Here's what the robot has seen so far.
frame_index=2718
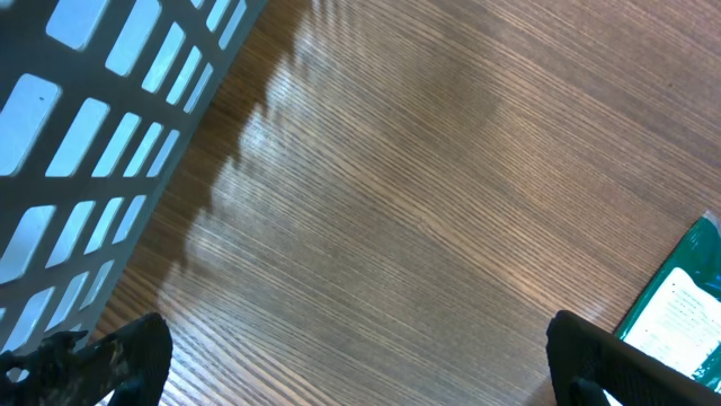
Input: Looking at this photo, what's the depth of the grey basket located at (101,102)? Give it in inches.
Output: Approximately 5.3 inches.
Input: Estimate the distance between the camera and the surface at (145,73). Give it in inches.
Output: Approximately 5.9 inches.
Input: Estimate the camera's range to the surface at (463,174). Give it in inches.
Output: Approximately 9.4 inches.
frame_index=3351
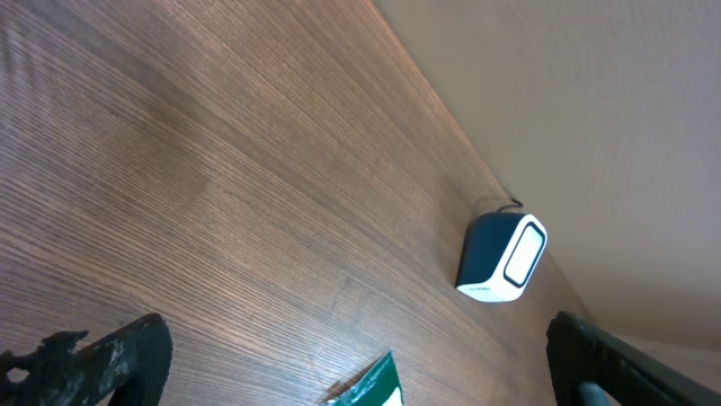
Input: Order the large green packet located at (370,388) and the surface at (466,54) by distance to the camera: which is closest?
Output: The large green packet located at (370,388).
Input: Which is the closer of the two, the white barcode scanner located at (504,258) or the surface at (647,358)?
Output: The surface at (647,358).
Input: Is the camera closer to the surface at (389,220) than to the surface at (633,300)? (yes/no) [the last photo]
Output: Yes.
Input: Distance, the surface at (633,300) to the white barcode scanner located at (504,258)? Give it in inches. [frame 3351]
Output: Approximately 21.7 inches.
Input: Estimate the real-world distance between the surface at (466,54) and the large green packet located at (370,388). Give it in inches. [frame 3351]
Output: Approximately 15.3 inches.
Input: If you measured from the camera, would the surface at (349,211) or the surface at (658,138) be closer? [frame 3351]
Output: The surface at (349,211).
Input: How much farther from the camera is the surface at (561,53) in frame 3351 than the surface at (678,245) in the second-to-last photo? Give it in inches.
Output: 5.8 inches.
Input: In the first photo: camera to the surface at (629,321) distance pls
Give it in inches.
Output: Approximately 9.5 inches.
